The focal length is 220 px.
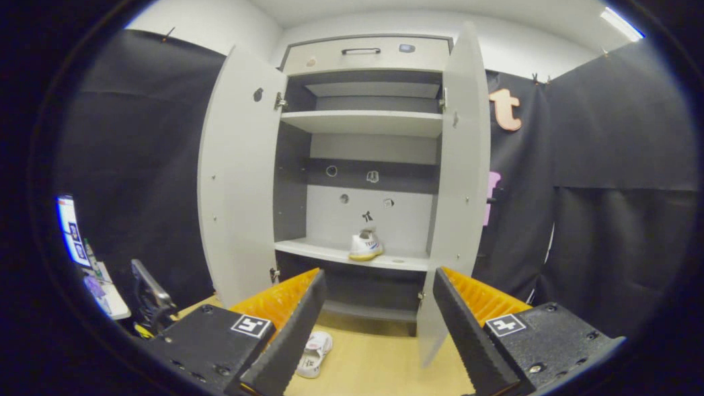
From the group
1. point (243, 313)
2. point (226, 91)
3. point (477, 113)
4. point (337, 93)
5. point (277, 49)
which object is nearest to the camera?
point (243, 313)

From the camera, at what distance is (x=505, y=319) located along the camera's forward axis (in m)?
0.064

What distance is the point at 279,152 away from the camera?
627 millimetres

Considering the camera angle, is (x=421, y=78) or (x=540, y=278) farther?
(x=540, y=278)

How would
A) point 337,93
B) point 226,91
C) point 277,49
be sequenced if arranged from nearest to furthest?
point 226,91 < point 337,93 < point 277,49

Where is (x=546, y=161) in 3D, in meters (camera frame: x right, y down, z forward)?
(1.014, -0.211, 0.779)

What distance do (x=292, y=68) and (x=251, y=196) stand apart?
1.469 feet

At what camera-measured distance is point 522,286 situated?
868mm

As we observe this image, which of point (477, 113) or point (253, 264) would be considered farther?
point (253, 264)

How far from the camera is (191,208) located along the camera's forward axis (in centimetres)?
76.5

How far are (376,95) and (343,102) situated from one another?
14.0 centimetres

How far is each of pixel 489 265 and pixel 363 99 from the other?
43.47 inches

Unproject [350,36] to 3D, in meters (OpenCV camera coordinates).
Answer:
(-0.024, -0.563, 0.492)

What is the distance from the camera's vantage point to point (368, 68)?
0.494m

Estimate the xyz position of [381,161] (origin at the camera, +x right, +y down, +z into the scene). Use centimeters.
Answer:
(10.9, -15.3, 78.6)

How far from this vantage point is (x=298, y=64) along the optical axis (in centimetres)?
53.2

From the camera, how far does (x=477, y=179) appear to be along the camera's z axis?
24.6 centimetres

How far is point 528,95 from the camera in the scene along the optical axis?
0.774 meters

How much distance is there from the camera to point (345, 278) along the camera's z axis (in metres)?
0.815

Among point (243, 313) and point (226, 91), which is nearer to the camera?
point (243, 313)

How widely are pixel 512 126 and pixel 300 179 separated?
1.076 m

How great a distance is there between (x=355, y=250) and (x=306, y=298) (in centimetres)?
46.7

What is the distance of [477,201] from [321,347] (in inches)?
22.20
